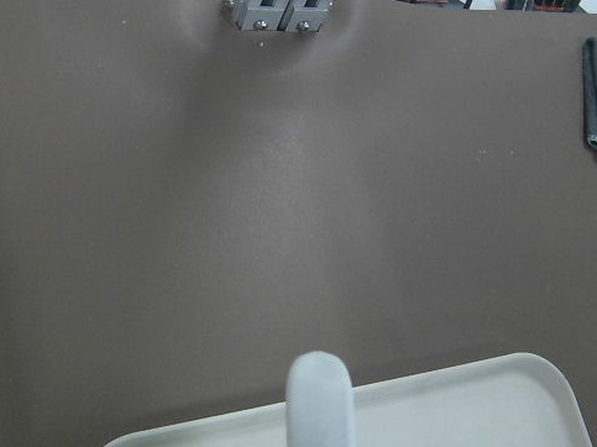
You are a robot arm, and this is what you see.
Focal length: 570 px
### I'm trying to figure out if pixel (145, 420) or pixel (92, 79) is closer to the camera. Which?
pixel (145, 420)

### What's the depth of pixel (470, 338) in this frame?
about 377 millimeters

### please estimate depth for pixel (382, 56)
about 445 millimeters

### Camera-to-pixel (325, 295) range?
about 354 millimeters

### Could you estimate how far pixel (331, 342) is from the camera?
about 343 millimeters

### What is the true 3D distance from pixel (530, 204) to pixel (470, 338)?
about 126 millimeters

